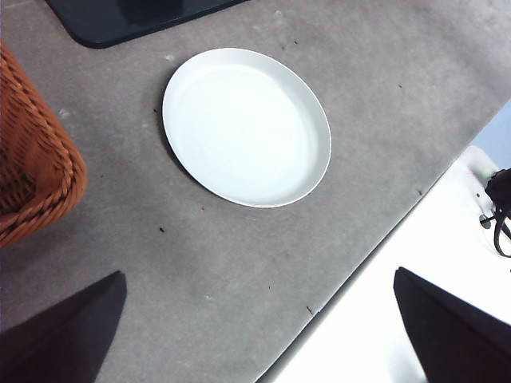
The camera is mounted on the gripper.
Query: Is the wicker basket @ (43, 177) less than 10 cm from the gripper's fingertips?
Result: No
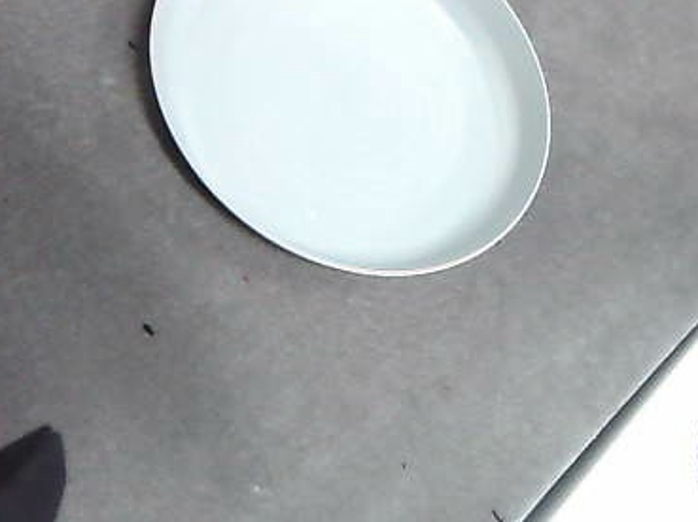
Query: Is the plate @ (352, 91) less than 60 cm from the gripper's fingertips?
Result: Yes
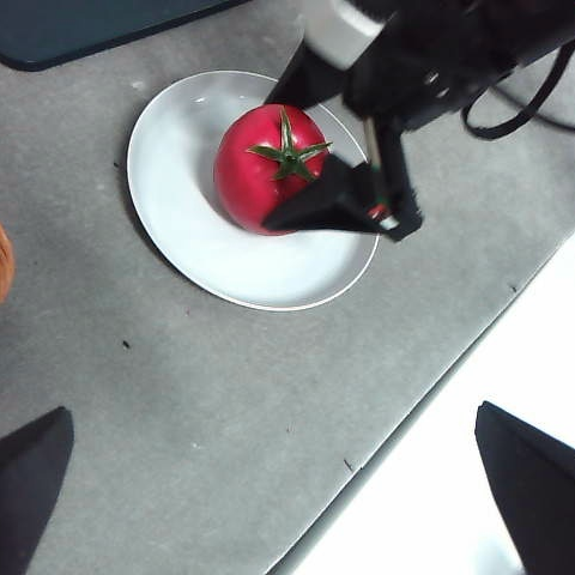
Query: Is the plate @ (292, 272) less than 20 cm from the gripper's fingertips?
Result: No
